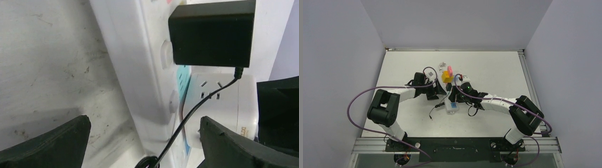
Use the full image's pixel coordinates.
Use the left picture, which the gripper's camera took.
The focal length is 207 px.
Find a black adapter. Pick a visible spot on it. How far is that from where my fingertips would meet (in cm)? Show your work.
Where the fingertips would meet: pixel (143, 119), depth: about 14.9 cm
Black adapter: pixel (212, 31), depth: about 11.9 cm
Forward = object depth - fingertip depth = 11.9 - 14.9 = -3.0 cm
Right of the fingertips: about 4.1 cm
Down from the fingertips: about -5.4 cm
Distance = sqrt(forward^2 + right^2 + down^2) = sqrt((-3.0)^2 + 4.1^2 + (-5.4)^2) = 7.4 cm
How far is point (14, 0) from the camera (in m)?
0.10
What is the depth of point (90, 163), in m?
0.19
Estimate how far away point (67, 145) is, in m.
0.11
